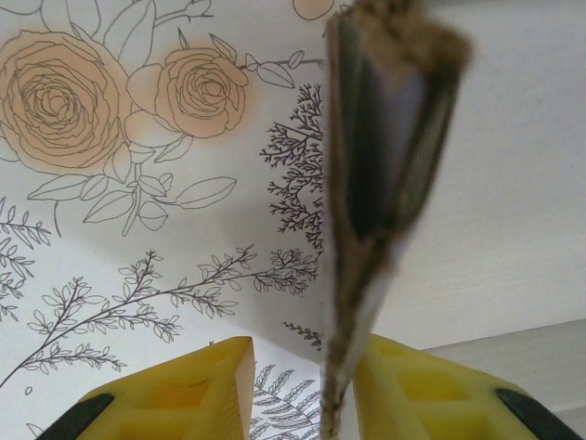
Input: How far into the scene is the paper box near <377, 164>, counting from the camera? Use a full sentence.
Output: Looking through the camera, the paper box near <377, 164> is about 0.117 metres away.
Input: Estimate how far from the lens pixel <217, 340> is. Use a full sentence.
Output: Pixel <217, 340> lies at roughly 0.133 metres from the camera.
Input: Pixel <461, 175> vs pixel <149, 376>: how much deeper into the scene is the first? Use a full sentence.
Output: Measured from the camera, pixel <461, 175> sits behind pixel <149, 376> by 0.050 metres.
